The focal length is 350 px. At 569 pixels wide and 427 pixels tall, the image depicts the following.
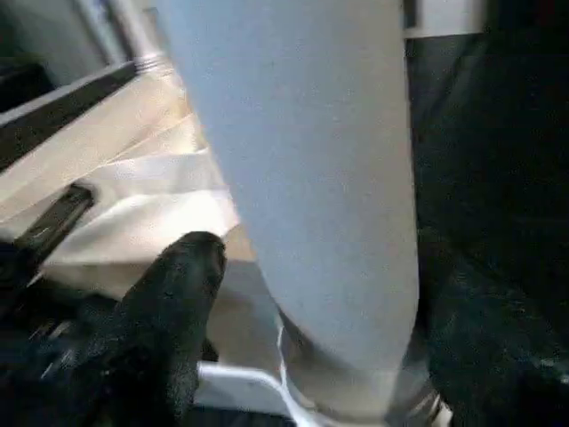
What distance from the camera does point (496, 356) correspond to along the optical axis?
2.49 inches
